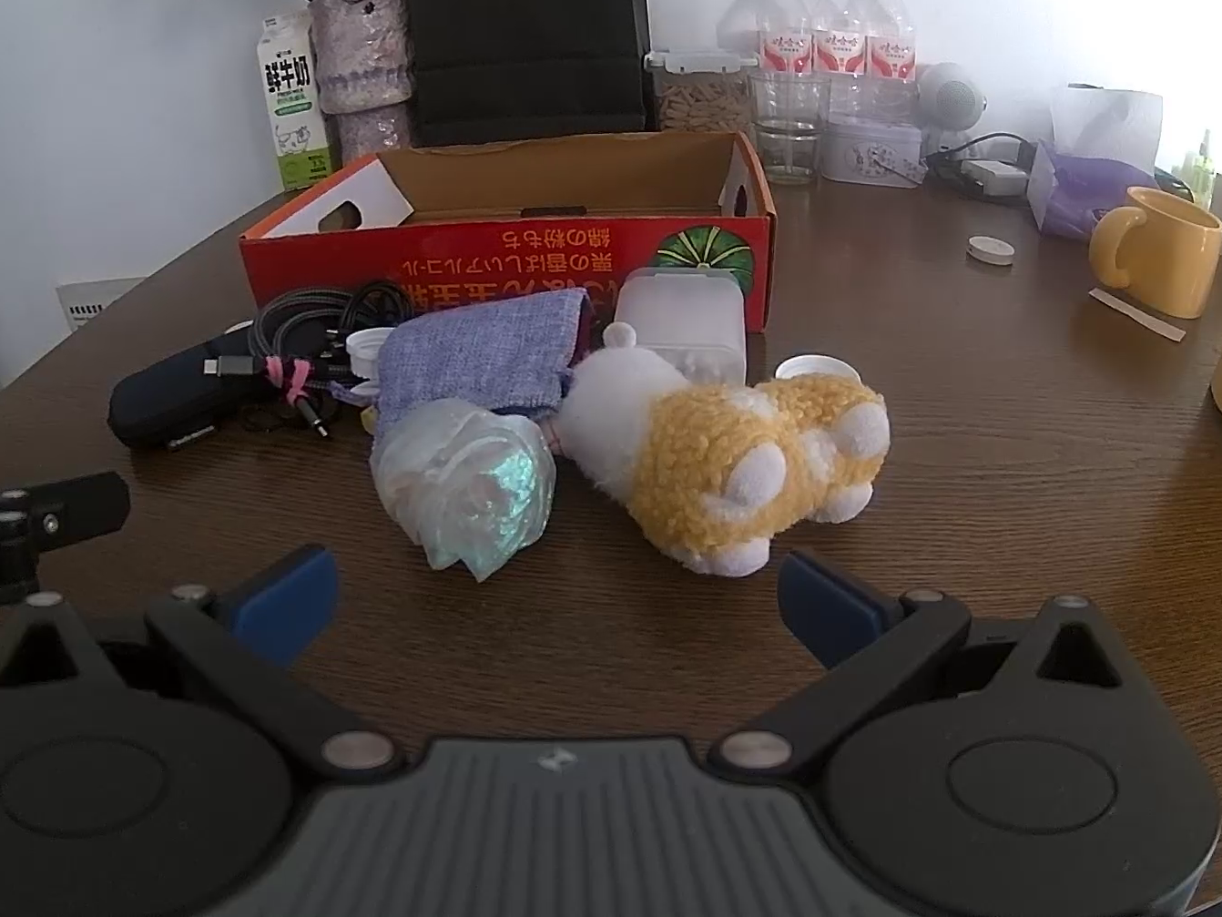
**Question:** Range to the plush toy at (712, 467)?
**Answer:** 20.5 cm

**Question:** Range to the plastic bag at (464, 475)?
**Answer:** 21.8 cm

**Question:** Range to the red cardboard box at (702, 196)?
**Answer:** 56.8 cm

